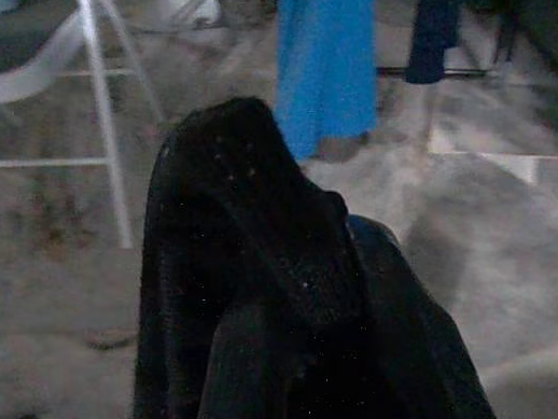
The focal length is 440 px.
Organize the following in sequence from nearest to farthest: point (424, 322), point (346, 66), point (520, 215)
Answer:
point (424, 322)
point (346, 66)
point (520, 215)

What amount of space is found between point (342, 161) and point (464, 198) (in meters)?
0.28

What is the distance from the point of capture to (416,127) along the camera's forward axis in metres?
1.08

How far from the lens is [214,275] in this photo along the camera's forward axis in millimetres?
79

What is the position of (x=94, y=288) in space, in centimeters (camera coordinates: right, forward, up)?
(-35.2, 84.7, -15.0)

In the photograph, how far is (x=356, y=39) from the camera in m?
0.65

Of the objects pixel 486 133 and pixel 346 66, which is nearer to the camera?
pixel 346 66

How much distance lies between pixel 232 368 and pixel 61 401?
2.610 feet

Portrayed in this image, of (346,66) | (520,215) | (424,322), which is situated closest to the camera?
(424,322)

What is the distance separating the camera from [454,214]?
90.8 cm

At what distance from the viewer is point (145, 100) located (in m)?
1.19

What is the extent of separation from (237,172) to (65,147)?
1.15m

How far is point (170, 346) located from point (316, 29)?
64.0 centimetres

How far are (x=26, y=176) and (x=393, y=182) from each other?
84.2cm

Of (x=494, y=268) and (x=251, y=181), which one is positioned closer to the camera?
(x=251, y=181)

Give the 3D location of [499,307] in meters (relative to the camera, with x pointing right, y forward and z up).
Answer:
(0.402, 0.783, -0.179)

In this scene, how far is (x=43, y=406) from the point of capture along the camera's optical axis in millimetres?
713

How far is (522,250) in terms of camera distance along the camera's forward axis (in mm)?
849

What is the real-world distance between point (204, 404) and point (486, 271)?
0.87m

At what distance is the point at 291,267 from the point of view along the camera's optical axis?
0.214 feet

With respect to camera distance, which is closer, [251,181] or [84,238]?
[251,181]

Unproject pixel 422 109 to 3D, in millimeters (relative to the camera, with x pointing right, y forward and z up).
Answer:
(376, 1124, 262)

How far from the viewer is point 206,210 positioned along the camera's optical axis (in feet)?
0.24
